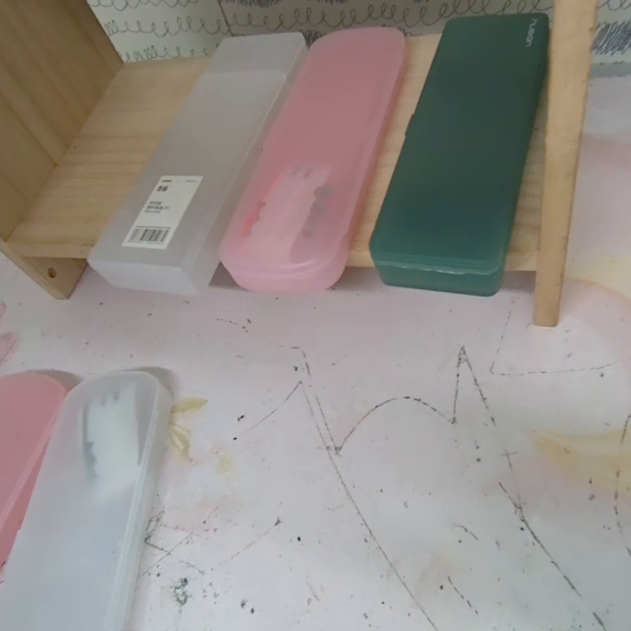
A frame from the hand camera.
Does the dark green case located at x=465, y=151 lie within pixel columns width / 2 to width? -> Yes
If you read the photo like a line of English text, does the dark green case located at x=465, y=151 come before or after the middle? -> After
